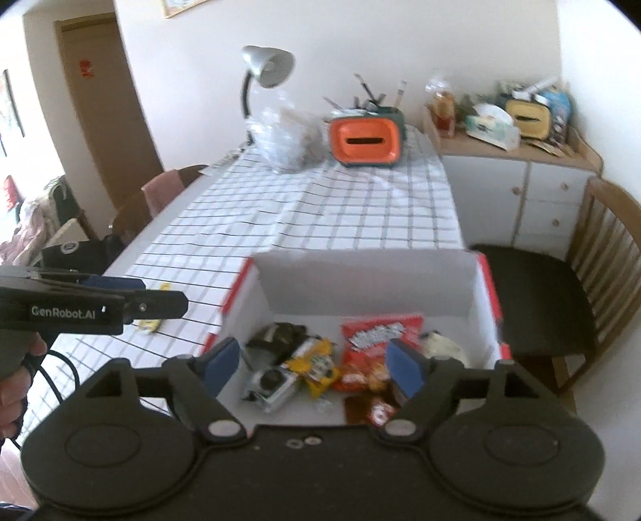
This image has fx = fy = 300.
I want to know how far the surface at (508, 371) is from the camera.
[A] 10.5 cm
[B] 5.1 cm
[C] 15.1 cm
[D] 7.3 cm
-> [D] 7.3 cm
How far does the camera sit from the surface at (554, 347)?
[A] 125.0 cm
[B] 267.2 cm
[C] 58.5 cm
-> [C] 58.5 cm
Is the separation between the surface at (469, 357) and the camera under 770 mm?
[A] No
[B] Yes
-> [B] Yes
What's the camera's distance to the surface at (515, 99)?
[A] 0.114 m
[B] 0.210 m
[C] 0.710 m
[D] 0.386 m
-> [C] 0.710 m
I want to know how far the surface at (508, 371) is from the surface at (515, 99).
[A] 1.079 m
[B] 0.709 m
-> [A] 1.079 m
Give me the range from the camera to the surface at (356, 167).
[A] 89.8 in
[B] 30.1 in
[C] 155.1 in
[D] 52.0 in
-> [B] 30.1 in
